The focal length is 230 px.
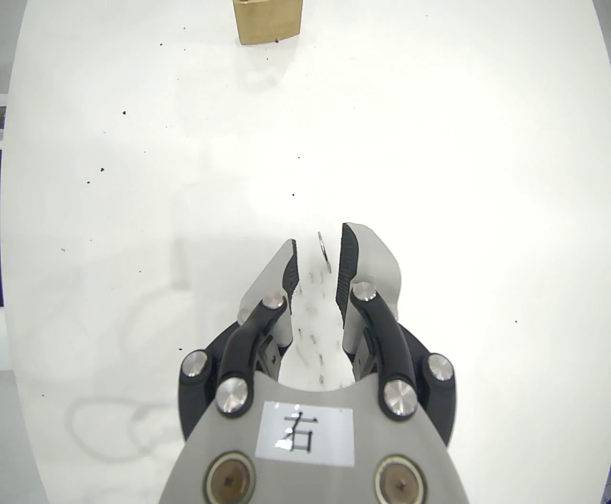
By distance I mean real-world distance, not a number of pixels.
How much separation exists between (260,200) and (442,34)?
200 millimetres

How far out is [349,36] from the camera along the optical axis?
0.532ft

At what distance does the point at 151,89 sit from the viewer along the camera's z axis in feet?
0.470

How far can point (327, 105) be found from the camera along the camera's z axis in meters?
0.158

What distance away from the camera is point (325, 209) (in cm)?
15.6

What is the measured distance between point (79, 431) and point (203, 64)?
263 millimetres

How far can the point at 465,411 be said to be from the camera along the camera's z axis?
0.548 ft

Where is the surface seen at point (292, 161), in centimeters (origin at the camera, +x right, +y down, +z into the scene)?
(-1.1, -5.5, 15.4)

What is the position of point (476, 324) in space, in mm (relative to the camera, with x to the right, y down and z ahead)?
(128, 63, 170)

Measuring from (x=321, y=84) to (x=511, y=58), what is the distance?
0.177m

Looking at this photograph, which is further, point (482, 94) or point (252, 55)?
point (482, 94)

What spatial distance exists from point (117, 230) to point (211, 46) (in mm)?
140

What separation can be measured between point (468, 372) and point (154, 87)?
1.002ft

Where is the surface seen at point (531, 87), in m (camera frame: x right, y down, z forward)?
(0.197, -0.137, 0.184)

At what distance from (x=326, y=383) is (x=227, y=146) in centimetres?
17.3

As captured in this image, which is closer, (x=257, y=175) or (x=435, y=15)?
(x=257, y=175)

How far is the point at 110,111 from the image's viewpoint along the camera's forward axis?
0.140m

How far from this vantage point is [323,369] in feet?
0.501

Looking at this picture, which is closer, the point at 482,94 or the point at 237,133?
the point at 237,133

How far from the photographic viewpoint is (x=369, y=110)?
0.533ft

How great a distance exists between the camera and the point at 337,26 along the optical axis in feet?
0.529
